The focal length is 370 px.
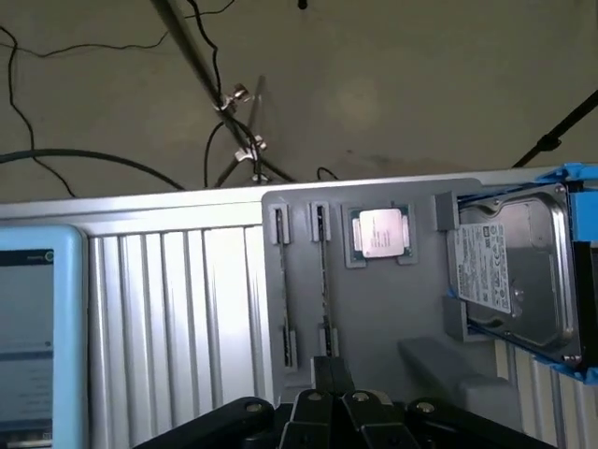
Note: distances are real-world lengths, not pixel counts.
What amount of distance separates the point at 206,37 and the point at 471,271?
4.072 ft

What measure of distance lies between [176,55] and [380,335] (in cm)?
122.4

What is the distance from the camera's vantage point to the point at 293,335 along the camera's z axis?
316 mm

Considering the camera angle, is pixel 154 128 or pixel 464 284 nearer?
pixel 464 284

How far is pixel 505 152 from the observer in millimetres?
1229

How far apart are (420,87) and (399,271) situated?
1.085 metres

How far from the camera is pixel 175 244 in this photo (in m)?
0.347

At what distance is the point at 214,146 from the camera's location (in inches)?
47.66

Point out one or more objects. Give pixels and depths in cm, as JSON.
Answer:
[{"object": "blue-framed screen", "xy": [27, 337], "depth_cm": 30.9}, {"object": "ribbed metal table", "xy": [177, 310], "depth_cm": 34.4}, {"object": "hard drive", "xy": [514, 271], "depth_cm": 23.5}]

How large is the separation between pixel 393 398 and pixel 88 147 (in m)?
1.249

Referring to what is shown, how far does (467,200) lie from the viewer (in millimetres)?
301

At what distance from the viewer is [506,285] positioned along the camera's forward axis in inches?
9.59

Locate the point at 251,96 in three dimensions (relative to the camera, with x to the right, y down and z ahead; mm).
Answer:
(-155, -439, 1221)

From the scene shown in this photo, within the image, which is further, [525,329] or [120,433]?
[120,433]

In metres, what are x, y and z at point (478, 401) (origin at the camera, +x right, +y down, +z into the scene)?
(0.099, 0.095, 0.200)

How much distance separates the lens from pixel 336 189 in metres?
0.342

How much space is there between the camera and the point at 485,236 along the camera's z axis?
0.878 feet

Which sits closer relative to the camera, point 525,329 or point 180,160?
point 525,329
